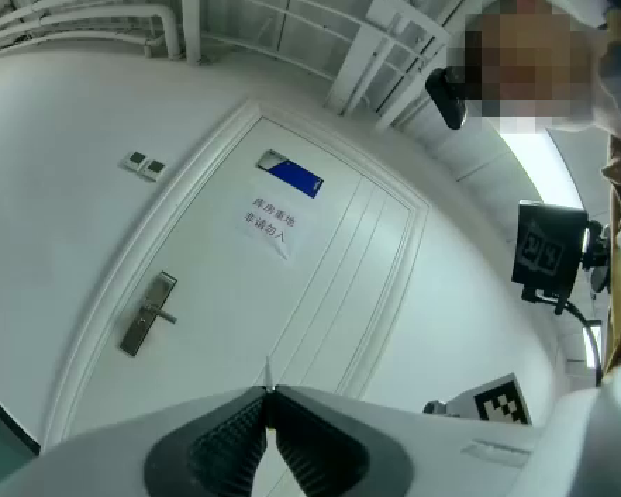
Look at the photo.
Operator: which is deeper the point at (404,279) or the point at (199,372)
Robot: point at (404,279)
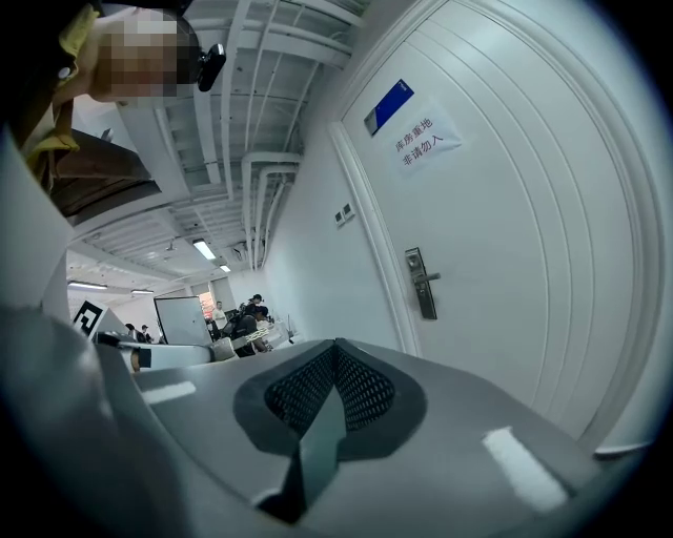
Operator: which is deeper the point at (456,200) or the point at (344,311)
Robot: point at (344,311)
